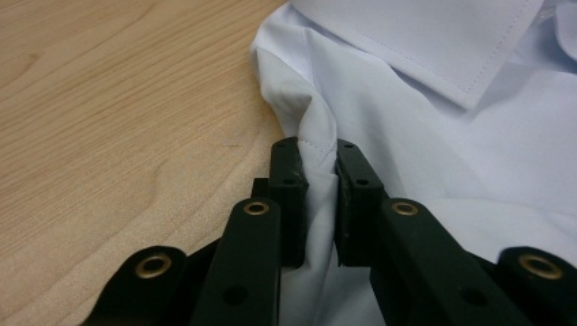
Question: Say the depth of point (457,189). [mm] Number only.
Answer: 103

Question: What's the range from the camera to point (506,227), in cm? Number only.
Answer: 9.5

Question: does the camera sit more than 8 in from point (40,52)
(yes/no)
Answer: no

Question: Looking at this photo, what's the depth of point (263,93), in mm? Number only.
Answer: 116

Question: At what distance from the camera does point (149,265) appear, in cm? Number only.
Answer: 6.1

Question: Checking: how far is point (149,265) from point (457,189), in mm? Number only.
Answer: 99

